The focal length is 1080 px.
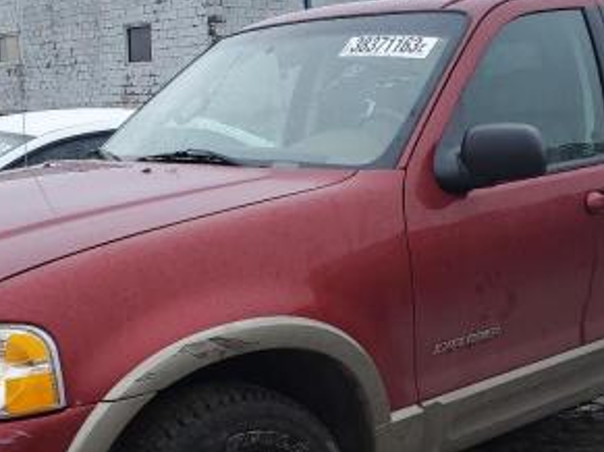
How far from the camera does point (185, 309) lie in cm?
270

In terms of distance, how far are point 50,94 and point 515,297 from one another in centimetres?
2436

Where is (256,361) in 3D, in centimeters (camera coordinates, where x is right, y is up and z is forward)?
(-13, -38, 301)

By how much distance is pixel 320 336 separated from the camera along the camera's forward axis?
9.64ft

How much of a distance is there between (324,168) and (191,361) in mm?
921

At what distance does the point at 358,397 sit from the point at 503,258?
2.33 ft

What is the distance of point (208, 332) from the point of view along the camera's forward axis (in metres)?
2.71

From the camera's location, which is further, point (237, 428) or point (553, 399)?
point (553, 399)

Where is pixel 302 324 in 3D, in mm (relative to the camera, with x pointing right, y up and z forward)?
(0, -265, 2894)

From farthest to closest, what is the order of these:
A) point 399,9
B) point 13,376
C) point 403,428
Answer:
1. point 399,9
2. point 403,428
3. point 13,376

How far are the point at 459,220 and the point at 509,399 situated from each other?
66 centimetres

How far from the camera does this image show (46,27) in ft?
87.3

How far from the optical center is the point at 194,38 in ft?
72.9

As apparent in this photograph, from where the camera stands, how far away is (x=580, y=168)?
381 centimetres

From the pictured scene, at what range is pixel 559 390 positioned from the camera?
3741 mm

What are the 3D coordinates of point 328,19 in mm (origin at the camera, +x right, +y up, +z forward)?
(102, 769, 4142)

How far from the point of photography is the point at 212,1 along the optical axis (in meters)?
21.6

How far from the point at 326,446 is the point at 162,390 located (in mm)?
559

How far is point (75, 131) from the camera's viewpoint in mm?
6731

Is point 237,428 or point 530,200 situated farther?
point 530,200

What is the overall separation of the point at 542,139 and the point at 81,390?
6.03 feet

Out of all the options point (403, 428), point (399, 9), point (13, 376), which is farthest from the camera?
point (399, 9)

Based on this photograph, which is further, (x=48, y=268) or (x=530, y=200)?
(x=530, y=200)
